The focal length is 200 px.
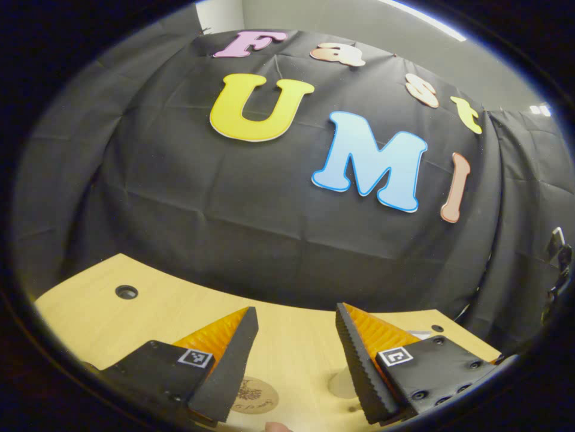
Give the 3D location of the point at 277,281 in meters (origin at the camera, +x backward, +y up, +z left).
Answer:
(-0.644, -0.264, 0.036)

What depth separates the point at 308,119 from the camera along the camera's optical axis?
0.610m

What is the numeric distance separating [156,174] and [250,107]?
16.93 inches

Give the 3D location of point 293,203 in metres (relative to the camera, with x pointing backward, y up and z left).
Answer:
(-0.625, 0.046, -0.020)

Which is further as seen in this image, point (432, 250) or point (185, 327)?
point (432, 250)

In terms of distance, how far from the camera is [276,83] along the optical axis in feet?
1.905

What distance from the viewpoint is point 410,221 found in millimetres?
643

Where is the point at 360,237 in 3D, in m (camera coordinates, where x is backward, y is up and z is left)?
(-0.649, -0.086, -0.263)

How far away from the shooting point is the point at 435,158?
61.5 centimetres

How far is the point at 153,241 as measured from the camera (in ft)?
1.878

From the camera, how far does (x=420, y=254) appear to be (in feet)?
2.127

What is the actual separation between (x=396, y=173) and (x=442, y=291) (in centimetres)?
76.5

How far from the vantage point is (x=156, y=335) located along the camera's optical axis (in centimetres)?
22.5

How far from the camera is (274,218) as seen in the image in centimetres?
62.3

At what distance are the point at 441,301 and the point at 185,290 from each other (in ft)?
3.964

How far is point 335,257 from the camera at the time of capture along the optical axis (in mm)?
645

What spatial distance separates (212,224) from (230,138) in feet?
1.090

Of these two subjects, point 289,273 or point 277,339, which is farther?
point 289,273

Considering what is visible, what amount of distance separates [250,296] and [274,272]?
0.477 ft

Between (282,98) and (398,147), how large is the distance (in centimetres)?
48.7
